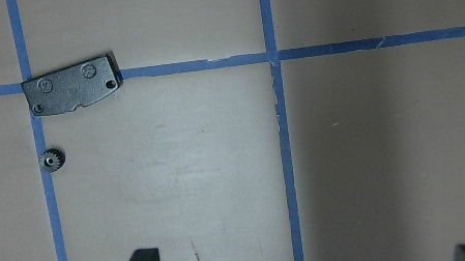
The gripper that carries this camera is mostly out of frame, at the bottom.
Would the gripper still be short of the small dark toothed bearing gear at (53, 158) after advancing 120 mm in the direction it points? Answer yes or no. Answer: yes
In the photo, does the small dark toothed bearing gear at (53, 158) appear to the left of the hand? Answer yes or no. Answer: yes
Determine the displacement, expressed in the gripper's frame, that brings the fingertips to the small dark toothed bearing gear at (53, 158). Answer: left: 224 mm, down: 51 mm, forward: 305 mm
